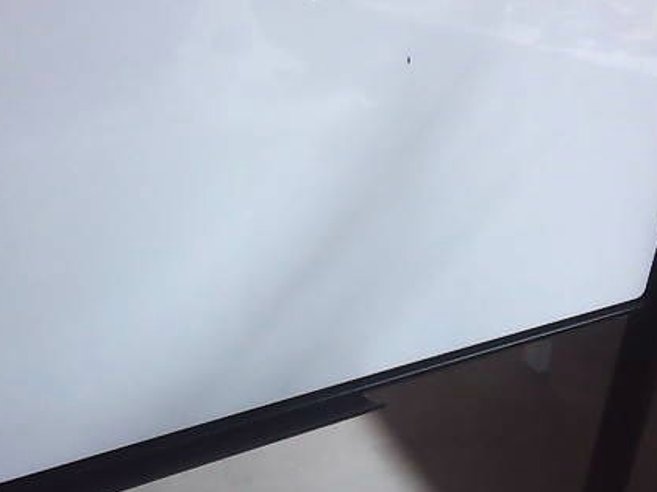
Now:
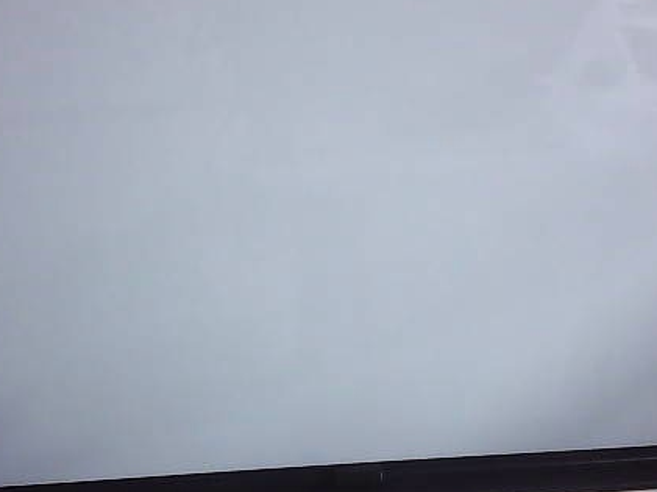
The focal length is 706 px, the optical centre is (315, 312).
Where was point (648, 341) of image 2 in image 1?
[232, 320]
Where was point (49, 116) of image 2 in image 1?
out of view
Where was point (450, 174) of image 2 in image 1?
out of view
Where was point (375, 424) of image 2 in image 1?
out of view
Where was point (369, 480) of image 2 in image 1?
out of view
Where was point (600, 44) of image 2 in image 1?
[115, 56]
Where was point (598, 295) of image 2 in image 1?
[177, 287]
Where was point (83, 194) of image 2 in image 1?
out of view
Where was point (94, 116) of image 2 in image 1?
out of view
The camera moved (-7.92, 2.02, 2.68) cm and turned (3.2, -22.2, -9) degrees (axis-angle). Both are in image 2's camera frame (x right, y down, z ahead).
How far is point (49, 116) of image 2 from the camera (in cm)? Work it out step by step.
Match in image 1: out of view, so can't triangulate
Depth ≈ 35.9 cm
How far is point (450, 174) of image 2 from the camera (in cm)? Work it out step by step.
Match in image 1: out of view, so can't triangulate
Depth ≈ 38.7 cm
